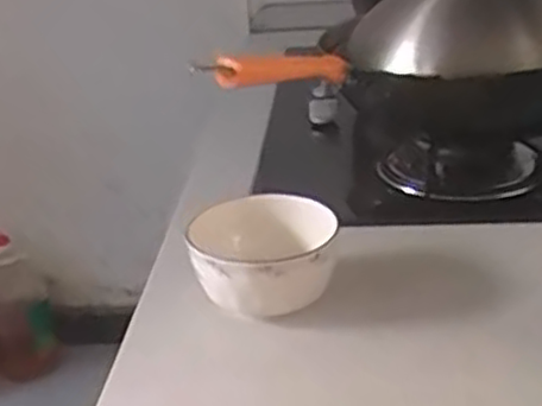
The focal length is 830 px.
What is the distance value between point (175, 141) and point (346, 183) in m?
0.503

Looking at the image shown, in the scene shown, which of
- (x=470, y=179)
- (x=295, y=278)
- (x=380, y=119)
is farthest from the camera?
(x=470, y=179)

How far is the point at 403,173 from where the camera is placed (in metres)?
0.955

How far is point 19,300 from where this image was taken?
1843mm

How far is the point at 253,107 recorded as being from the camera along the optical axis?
130.2 centimetres

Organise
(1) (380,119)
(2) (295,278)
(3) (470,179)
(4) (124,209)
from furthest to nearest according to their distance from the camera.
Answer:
(4) (124,209) → (3) (470,179) → (1) (380,119) → (2) (295,278)

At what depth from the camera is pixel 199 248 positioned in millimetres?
686

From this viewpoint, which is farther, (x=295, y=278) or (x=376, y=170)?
(x=376, y=170)

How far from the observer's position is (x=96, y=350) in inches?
71.84

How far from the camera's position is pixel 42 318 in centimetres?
183.9

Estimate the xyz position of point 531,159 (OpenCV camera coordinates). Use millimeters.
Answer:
(300, -49, 964)

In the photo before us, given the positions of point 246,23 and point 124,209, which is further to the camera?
point 124,209

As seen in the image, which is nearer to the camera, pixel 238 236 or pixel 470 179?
pixel 238 236

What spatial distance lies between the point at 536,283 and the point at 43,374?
135.9 cm

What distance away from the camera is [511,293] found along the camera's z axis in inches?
28.68

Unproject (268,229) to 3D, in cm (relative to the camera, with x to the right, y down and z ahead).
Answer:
(-0.3, 2.4, 73.4)

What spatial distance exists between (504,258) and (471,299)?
54 millimetres

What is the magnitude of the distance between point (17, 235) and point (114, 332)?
32.0 centimetres

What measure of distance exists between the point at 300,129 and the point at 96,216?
35.00 inches

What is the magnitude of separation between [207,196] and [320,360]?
0.783 m

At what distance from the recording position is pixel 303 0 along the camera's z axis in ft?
4.818

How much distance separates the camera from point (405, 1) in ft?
3.038

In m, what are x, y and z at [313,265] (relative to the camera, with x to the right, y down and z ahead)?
(0.035, 0.051, 0.680)
